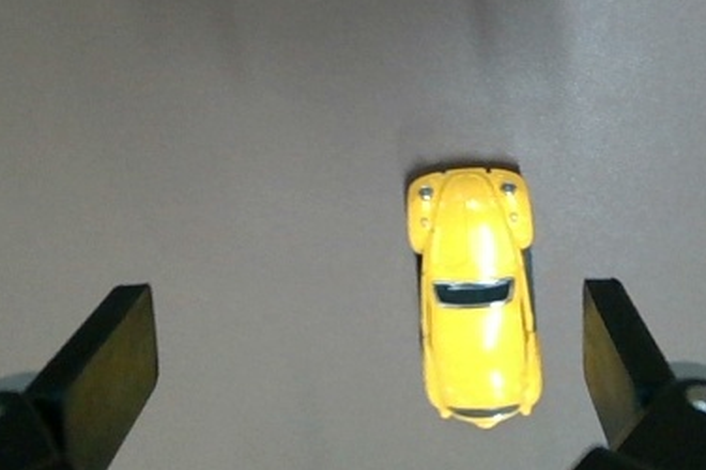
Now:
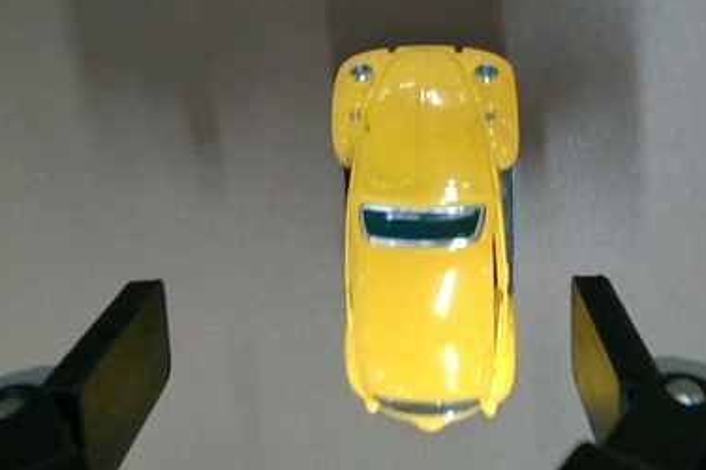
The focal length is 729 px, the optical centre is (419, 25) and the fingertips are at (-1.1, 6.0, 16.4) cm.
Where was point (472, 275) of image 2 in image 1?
[508, 321]
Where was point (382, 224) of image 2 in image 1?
[447, 293]
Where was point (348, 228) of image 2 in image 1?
[424, 297]
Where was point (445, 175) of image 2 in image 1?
[486, 257]
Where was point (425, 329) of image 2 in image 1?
[479, 360]
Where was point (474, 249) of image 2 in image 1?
[508, 304]
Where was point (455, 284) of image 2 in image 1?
[497, 328]
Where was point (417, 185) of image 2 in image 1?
[468, 265]
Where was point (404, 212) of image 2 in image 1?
[461, 284]
